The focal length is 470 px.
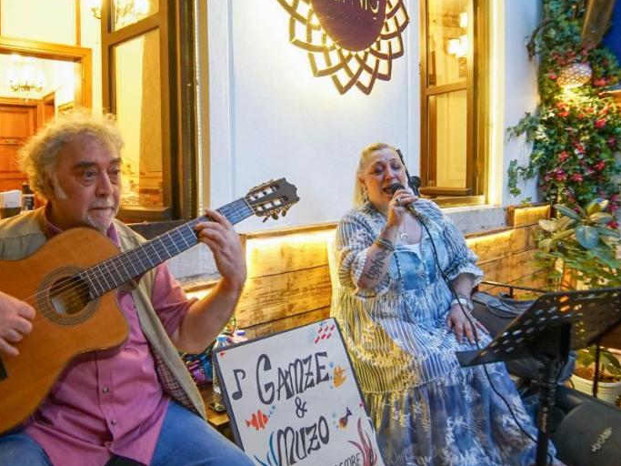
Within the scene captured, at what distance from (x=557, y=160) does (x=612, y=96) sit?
2.58 feet

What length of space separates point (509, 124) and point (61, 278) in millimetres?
4431

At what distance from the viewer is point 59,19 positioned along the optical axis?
4.47 meters

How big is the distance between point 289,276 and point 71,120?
61.7 inches

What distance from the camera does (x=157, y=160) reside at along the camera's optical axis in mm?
2282

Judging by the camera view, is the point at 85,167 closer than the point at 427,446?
Yes

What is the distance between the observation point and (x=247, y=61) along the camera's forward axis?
237cm

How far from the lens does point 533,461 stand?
2241mm

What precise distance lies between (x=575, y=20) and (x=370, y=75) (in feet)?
9.97

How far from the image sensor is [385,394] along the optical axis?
2213mm

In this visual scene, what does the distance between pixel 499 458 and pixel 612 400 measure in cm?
201

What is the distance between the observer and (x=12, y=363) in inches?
42.3

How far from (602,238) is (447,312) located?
2472mm

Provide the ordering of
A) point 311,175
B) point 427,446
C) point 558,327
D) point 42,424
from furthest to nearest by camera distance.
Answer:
point 311,175
point 427,446
point 558,327
point 42,424

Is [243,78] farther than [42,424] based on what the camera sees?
Yes

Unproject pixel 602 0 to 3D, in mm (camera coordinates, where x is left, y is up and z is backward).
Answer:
(-2430, 2024, -4571)

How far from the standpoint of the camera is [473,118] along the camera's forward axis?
15.0 ft

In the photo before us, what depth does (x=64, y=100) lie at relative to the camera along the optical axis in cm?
470

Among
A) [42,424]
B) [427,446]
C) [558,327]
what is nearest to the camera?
[42,424]

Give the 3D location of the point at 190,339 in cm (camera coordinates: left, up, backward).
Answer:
(41, -35, -152)

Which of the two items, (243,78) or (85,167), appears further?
(243,78)

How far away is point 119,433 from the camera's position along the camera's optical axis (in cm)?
122

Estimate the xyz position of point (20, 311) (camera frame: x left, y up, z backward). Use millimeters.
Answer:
(732, -201, -1063)
